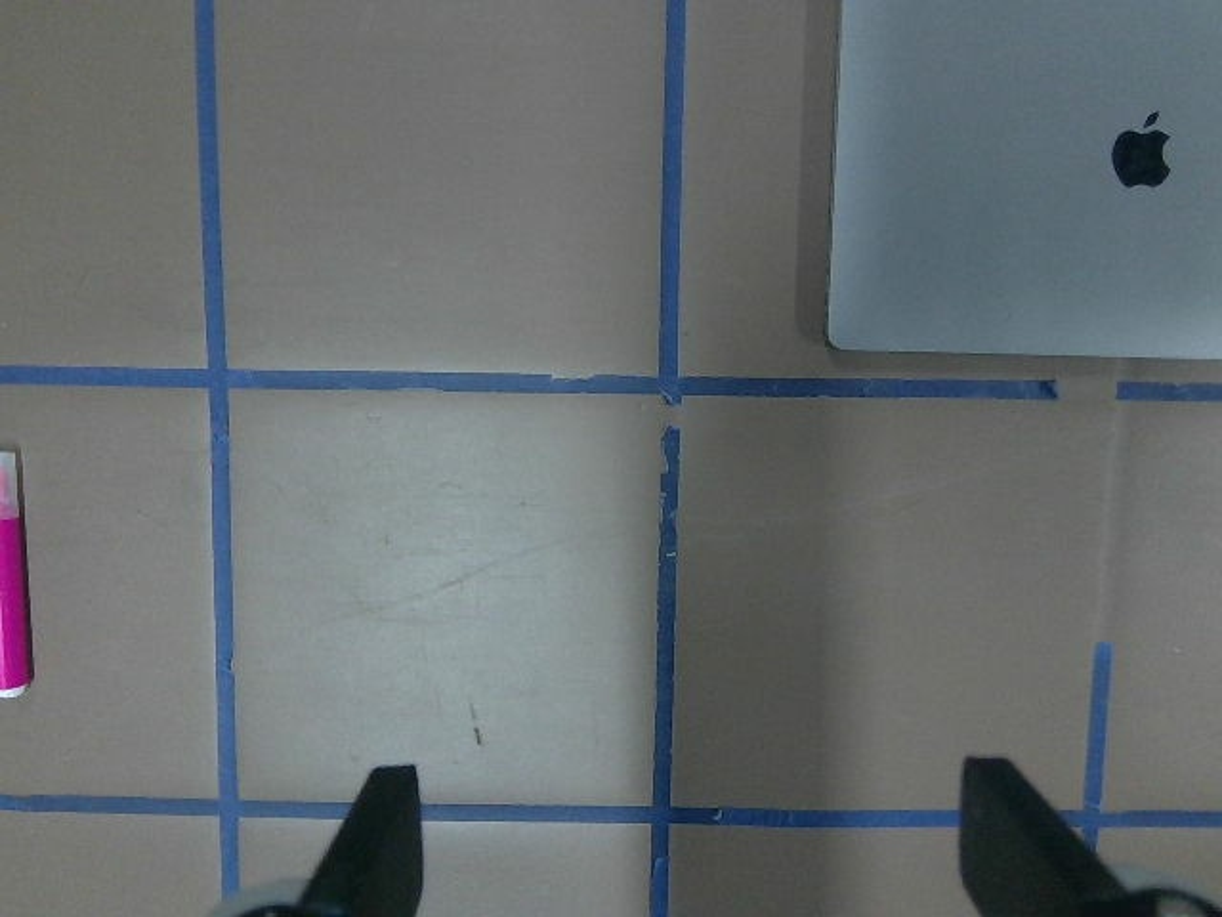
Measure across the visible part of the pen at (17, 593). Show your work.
Real size ~ 13.1 cm
Edges: (17, 459), (17, 696)
Apparent size = 696 - 459 = 237 px
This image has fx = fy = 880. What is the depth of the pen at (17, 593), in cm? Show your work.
Distance from the camera = focal length * real size / apparent size = 880 * 13.1 / 237 = 48.6 cm
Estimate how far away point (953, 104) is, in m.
0.45
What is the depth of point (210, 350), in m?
0.47
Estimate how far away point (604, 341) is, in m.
0.47
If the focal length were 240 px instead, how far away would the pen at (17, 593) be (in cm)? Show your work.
Distance from the camera = focal length * real size / apparent size = 240 * 13.1 / 237 = 13.3 cm
